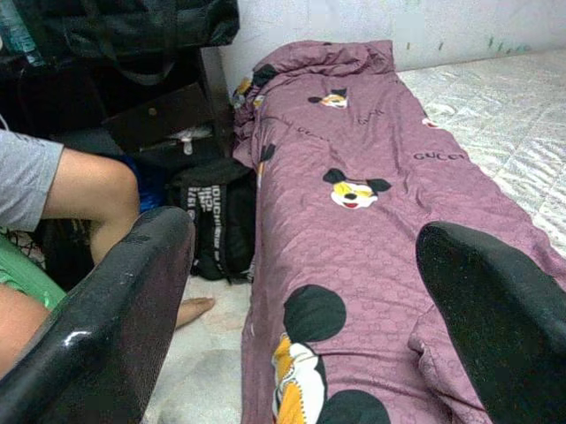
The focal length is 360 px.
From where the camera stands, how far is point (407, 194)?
2.257 feet

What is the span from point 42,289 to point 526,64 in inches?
62.88

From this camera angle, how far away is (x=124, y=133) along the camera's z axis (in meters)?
1.002

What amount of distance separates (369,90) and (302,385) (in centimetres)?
90.7

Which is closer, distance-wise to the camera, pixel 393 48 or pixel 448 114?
pixel 448 114

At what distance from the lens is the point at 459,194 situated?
66.4 cm

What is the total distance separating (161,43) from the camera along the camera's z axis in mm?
833

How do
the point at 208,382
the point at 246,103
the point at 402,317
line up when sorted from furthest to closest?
the point at 246,103
the point at 208,382
the point at 402,317

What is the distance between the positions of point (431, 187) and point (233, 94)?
876 mm

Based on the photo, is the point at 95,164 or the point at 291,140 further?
the point at 291,140

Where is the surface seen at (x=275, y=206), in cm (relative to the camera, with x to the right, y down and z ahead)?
(-1.7, -0.9, 74.3)

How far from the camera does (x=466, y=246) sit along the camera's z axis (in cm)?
8.0

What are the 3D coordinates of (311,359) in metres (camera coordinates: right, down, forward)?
(0.036, 0.191, 0.459)

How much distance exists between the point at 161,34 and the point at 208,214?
47.5 cm

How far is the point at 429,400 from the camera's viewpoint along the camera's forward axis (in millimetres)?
386

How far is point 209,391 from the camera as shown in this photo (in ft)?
2.829

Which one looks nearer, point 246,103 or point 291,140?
point 291,140

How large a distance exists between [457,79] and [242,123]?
0.744 m

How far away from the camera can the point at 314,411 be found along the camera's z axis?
1.360ft

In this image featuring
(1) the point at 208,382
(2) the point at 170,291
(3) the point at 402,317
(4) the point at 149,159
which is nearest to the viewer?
(2) the point at 170,291

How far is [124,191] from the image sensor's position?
0.755m

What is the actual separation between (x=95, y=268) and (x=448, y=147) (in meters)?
0.851

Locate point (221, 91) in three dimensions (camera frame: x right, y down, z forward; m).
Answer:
(-0.198, -0.381, 1.146)
